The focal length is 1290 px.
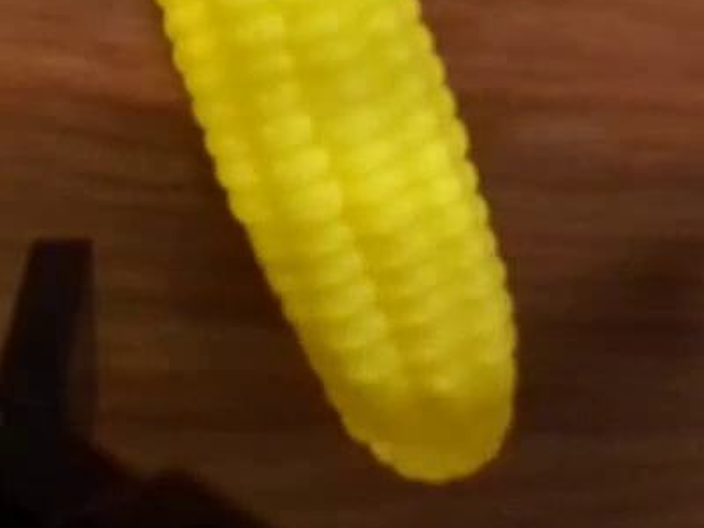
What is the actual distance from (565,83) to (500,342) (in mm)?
38

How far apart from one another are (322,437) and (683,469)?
5.2cm

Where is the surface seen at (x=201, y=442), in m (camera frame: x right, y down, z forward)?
(-0.022, 0.025, 0.187)

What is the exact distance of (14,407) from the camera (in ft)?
0.38

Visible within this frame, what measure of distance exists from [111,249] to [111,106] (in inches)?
0.79

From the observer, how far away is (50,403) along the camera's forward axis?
4.76 inches

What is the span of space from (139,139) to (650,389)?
0.08 metres

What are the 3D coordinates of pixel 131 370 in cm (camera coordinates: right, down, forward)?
(-3.2, 1.5, 18.3)

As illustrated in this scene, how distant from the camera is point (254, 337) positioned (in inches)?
7.23

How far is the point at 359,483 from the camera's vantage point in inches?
7.51

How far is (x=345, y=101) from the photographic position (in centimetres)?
15.2

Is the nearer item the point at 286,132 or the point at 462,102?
the point at 286,132

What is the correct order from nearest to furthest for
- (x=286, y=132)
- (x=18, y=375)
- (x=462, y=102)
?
(x=18, y=375) < (x=286, y=132) < (x=462, y=102)

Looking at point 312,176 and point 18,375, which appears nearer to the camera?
point 18,375

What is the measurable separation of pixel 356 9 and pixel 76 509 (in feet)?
0.24

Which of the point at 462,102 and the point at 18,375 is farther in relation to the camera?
the point at 462,102

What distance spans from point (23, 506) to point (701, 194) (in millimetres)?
114

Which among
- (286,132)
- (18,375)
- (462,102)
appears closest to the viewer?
(18,375)

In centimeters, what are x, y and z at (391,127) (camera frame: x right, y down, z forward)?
(0.5, -1.6, 15.4)

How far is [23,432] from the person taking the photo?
0.367 ft

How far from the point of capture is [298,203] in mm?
156

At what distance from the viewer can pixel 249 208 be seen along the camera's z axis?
160 millimetres

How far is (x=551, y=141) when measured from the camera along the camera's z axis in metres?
0.18
